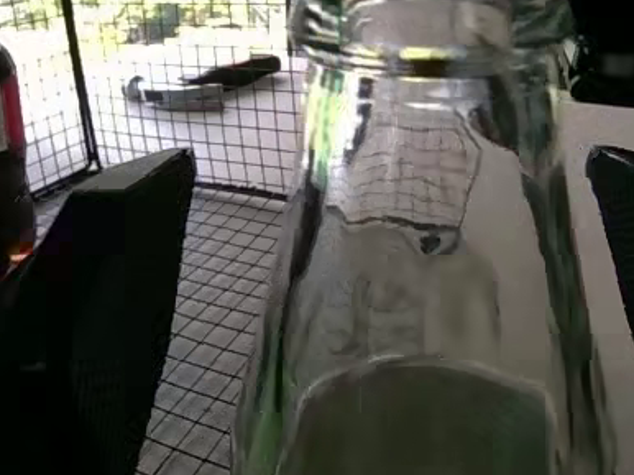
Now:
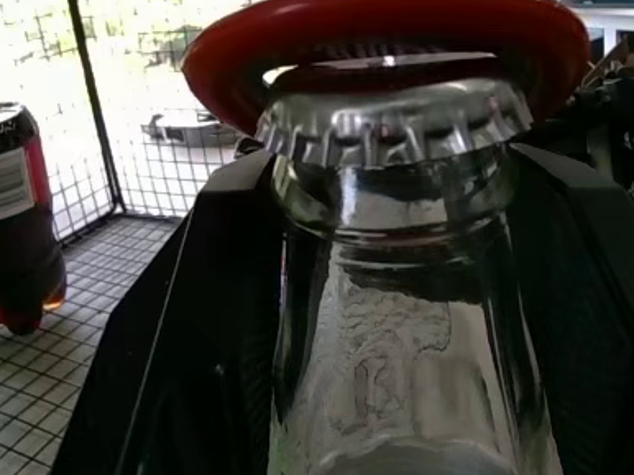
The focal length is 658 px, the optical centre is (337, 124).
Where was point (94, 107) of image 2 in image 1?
[74, 59]
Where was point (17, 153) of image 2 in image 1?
out of view
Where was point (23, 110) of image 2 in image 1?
[1, 49]
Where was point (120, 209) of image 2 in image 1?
[95, 166]
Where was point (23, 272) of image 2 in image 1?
out of view
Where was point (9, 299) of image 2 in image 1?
out of view
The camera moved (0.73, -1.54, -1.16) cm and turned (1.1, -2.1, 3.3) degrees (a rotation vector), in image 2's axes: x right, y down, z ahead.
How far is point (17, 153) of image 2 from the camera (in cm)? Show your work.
Same point in image 1: out of view, so can't triangulate
Depth ≈ 32.7 cm
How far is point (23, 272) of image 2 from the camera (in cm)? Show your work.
Same point in image 1: out of view, so can't triangulate
Depth ≈ 34.0 cm
